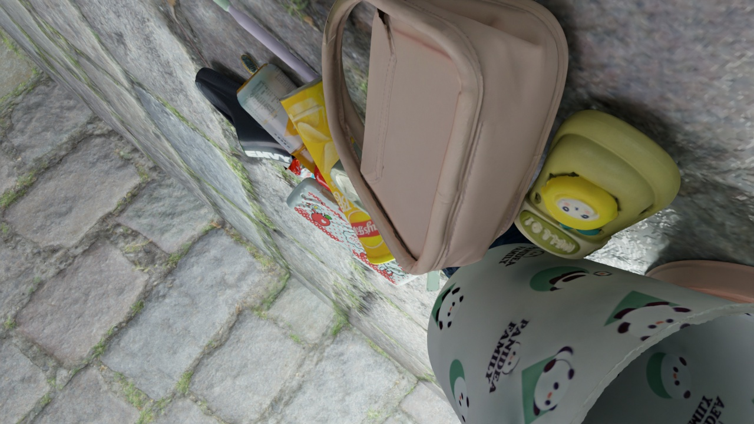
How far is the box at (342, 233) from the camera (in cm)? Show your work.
Edges: (300, 166), (413, 279)
Physical span across the line of sight ≈ 20.4 cm
Span in the image = √((413 - 300)² + (279 - 166)²) = 160 px
Focal length ≈ 540 px
Distance = focal length × physical span / span in the image = 540 × 20.4 / 160 = 68.8 cm
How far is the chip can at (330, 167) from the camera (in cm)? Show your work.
Edges: (304, 84), (378, 264)
Physical span across the line of sight ≈ 21.7 cm
Span in the image = √((378 - 304)² + (264 - 84)²) = 195 px
Distance = focal length × physical span / span in the image = 540 × 21.7 / 195 = 60.1 cm
